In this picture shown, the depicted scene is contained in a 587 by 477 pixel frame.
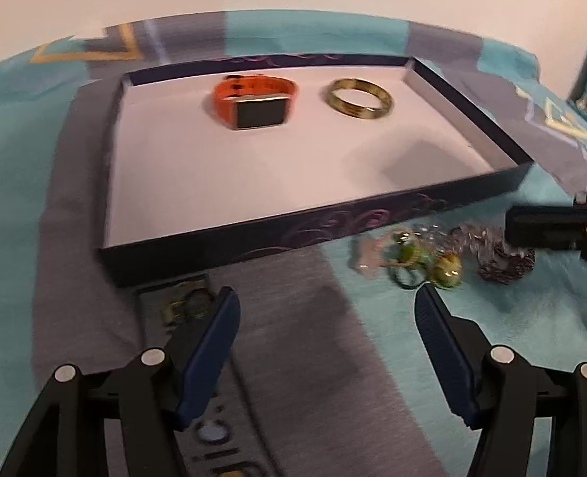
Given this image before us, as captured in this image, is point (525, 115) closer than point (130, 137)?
No

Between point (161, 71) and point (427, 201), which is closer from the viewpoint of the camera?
point (427, 201)

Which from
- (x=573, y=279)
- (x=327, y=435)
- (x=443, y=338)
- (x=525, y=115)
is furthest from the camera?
(x=525, y=115)

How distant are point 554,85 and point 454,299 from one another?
82.1 cm

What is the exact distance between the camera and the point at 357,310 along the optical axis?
0.157m

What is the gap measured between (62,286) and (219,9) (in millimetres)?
335

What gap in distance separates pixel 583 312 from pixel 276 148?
25.0 cm

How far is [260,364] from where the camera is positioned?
0.137m

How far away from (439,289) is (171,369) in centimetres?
14.4

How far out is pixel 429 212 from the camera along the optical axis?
0.641 ft

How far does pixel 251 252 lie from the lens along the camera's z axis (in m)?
0.163

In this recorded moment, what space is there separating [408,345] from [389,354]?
1.2 centimetres

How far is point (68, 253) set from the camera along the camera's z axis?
0.155 m

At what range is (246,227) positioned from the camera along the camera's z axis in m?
0.146

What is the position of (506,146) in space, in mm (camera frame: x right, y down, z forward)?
(178, -75, 225)

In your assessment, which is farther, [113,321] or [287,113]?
[287,113]

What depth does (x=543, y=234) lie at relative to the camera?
13.0cm

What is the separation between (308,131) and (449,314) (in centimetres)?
18.5

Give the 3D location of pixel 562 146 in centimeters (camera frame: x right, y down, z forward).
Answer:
(33.0, -10.6, 29.1)

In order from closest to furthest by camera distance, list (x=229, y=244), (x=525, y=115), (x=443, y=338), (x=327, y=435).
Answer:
(x=443, y=338) < (x=327, y=435) < (x=229, y=244) < (x=525, y=115)

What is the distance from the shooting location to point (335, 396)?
0.428 feet

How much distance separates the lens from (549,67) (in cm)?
52.2

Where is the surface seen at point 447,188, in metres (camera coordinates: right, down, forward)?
(0.092, -0.029, 0.179)
